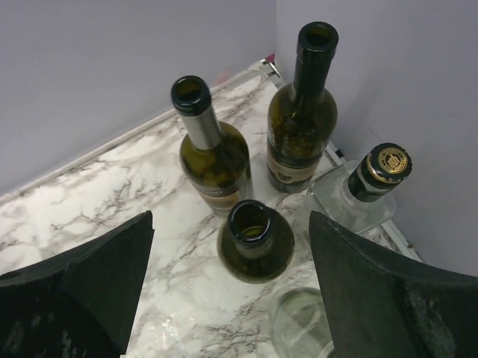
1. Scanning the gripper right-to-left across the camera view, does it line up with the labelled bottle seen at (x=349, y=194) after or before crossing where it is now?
before
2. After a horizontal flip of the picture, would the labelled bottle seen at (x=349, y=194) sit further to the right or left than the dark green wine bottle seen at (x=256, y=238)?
left
